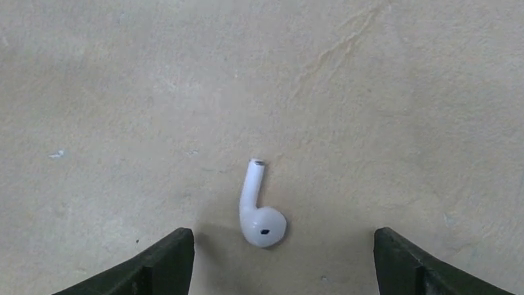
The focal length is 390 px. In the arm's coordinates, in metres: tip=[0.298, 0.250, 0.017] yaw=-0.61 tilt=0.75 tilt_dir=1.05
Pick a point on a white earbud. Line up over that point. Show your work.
White earbud: pixel (263, 225)
Going straight down, the gripper lands at: (284, 235)
Error right in the picture ≈ -0.007 m
Error up in the picture ≈ 0.005 m
Picture right, in the arm's axes = (cos(yaw), sin(yaw)) = (cos(-0.61), sin(-0.61)) = (0.820, -0.573)
Picture up, in the arm's axes = (-sin(yaw), cos(yaw)) = (0.573, 0.820)
Move = error right · picture right + error up · picture up = -0.007 · (0.820, -0.573) + 0.005 · (0.573, 0.820) = (-0.003, 0.008) m
Target = tip + move = (0.298, 0.250) + (-0.003, 0.008) = (0.295, 0.258) m
Length of the move = √((-0.003)² + 0.008²) = 0.009 m
Lined up to begin with (within 0.02 m)? 0.009 < 0.02, so yes
